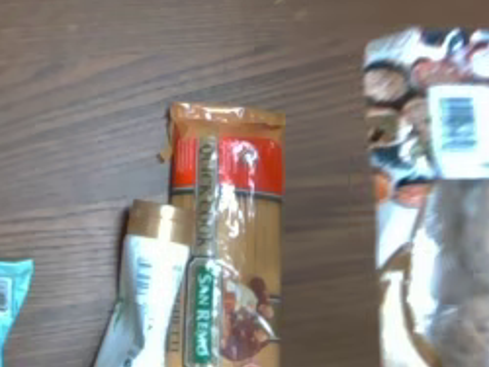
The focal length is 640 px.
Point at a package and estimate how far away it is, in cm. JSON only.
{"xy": [223, 360], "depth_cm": 44.8}
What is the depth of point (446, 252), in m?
0.527
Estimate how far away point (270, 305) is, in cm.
47.1
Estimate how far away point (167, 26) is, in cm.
55.7
